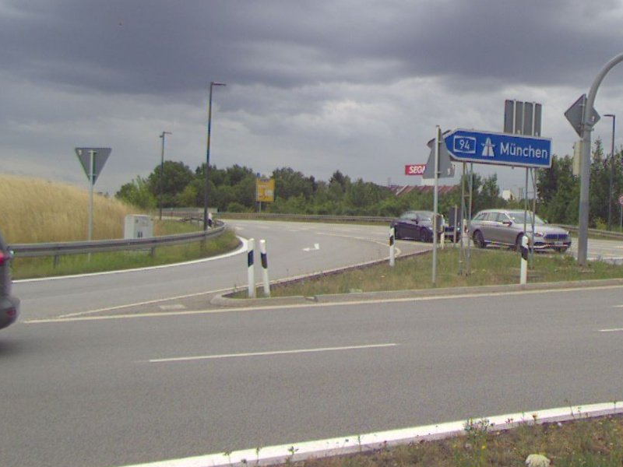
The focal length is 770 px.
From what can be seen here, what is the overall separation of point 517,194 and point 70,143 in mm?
42512

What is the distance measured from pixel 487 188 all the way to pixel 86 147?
48.7 m

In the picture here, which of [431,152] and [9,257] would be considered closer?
[9,257]

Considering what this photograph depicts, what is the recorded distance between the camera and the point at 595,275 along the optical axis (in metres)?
16.2

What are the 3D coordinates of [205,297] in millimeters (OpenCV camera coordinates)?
(-1745, 1040, 13175)

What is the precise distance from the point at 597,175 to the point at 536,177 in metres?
6.17

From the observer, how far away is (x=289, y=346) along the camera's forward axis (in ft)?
28.1

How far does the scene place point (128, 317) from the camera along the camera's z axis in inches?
434

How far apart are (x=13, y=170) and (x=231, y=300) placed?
29693mm

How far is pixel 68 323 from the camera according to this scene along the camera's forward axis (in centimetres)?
1045

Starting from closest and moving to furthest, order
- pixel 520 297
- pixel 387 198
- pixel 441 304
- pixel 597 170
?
pixel 441 304
pixel 520 297
pixel 597 170
pixel 387 198

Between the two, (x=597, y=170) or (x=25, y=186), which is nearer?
(x=25, y=186)

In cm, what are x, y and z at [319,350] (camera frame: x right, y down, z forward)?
(11, 121, 828)

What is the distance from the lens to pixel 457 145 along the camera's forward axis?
18.7 metres

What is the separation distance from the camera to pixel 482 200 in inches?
2567

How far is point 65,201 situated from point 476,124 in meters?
17.5

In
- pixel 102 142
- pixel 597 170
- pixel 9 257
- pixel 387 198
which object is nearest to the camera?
pixel 9 257

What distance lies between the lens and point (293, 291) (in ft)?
43.9

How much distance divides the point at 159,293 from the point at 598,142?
4322 cm

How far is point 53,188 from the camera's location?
1361 inches

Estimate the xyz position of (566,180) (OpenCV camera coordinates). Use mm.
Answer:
(18898, -3803, 55163)

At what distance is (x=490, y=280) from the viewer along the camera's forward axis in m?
15.0

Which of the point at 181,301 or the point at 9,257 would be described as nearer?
the point at 9,257
